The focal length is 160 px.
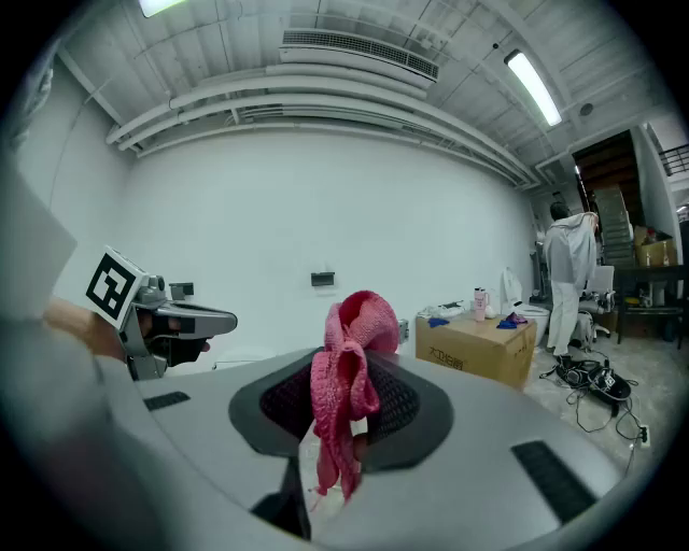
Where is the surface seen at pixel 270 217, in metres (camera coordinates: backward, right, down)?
(-1.132, -0.560, -0.416)

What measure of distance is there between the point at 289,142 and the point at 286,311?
144.5cm

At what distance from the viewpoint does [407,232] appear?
1381mm

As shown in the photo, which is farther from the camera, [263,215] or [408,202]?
[408,202]

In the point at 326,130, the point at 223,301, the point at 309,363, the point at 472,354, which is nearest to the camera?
the point at 309,363

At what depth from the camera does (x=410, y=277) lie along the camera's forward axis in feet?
4.489

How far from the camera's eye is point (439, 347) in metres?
1.047

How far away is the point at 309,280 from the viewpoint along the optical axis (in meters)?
1.178

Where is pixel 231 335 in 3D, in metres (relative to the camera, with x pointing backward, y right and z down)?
(-1.030, -0.843, 0.465)

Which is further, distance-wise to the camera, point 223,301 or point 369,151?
point 369,151

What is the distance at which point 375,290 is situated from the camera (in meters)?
1.290

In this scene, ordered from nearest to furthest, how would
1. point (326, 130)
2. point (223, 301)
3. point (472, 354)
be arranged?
point (472, 354)
point (223, 301)
point (326, 130)

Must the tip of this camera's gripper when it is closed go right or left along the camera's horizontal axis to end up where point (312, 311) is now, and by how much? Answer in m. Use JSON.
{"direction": "left", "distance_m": 0.232}

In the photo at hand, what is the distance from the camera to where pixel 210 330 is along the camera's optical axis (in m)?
0.158

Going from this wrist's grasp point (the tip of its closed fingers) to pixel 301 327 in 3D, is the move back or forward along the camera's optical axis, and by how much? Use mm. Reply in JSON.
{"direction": "forward", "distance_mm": 1044}

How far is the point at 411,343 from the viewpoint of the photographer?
1351mm

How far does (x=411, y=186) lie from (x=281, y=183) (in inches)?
47.28

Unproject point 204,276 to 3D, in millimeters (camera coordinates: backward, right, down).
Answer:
(-1002, -1061, 23)

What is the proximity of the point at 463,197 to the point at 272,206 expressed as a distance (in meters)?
2.069

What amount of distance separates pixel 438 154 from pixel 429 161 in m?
0.277

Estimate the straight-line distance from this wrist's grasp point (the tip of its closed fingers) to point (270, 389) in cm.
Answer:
5.5

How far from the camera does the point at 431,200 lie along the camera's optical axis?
1.473m

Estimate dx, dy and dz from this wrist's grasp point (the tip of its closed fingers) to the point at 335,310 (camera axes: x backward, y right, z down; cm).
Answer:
(-0.5, 0.0, -2.7)

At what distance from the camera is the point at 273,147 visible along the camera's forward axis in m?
1.148

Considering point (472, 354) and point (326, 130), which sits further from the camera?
point (326, 130)

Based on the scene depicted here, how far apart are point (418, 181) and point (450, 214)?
1.651ft

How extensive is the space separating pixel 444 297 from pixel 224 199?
6.992 ft
